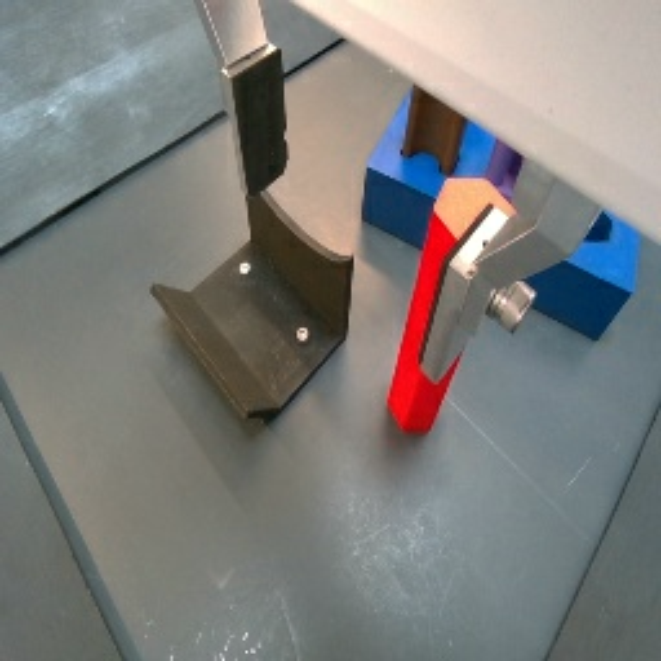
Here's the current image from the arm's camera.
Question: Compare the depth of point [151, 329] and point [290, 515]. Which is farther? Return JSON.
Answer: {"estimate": "point [151, 329]"}

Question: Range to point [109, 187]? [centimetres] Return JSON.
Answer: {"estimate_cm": 42.4}

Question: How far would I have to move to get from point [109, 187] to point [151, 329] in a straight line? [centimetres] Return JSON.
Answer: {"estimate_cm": 15.9}

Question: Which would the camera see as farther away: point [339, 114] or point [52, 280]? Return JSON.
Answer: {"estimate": "point [339, 114]"}

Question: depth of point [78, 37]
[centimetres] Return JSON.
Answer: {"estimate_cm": 40.6}

